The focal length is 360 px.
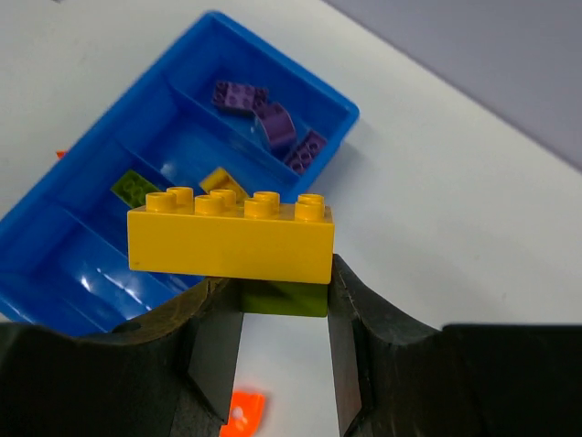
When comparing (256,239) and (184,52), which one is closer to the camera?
(256,239)

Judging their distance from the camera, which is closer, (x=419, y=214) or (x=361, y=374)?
(x=361, y=374)

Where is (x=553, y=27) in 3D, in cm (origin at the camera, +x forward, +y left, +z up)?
(34.9, -26.2, 19.0)

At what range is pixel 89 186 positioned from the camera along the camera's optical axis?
1.236ft

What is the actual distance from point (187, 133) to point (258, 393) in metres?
0.305

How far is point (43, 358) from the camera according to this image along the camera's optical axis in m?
0.038

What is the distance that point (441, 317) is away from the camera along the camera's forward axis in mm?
410

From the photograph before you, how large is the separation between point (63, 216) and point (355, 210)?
0.317 m

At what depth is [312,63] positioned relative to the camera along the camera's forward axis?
470 mm

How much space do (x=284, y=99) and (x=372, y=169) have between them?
0.138 m

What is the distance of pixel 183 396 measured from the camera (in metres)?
0.071

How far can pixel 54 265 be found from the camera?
390 mm

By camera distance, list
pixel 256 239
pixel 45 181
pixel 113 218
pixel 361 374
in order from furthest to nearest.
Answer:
pixel 113 218 > pixel 45 181 > pixel 256 239 > pixel 361 374

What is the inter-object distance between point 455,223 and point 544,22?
22.6 centimetres

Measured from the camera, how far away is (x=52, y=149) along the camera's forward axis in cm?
42.1

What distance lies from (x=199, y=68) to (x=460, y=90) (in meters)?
0.342

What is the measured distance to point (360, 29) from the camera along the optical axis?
48.8 centimetres

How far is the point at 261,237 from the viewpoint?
111 millimetres

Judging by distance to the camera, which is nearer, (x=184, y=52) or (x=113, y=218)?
(x=184, y=52)

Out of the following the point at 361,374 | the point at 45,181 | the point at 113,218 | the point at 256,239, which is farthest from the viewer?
the point at 113,218

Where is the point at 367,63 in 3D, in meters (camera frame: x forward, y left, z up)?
(0.477, -0.103, 0.207)

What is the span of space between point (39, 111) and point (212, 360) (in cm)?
46.9

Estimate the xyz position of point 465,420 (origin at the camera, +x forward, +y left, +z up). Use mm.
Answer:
(31, -15, -18)
